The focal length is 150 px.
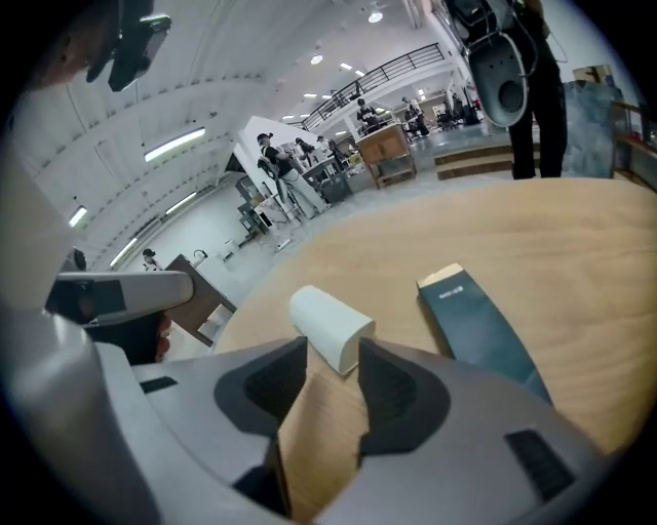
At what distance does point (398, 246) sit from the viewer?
0.20 meters

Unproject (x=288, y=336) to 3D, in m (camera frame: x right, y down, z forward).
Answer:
(-0.051, 0.087, 0.171)

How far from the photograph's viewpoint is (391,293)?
14.8cm

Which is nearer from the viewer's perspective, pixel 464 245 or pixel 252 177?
pixel 464 245

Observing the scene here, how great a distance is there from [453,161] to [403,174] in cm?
68.1

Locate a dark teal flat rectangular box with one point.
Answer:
[481, 333]

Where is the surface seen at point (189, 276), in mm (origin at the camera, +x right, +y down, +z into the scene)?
(-1176, 107, 1016)

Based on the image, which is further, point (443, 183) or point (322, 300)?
point (443, 183)

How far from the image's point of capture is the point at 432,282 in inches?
4.38

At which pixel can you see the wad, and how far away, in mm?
(331,325), 115 mm

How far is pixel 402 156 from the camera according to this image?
1.83 metres

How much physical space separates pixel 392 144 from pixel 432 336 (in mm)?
2251

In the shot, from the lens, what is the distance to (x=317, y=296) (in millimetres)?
152

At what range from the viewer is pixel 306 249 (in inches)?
13.98

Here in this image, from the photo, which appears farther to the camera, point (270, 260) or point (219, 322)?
point (270, 260)

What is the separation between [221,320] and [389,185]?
2.75 m

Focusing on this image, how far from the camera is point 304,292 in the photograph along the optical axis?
0.16m

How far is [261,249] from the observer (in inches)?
114.72

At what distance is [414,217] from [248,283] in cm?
198.5
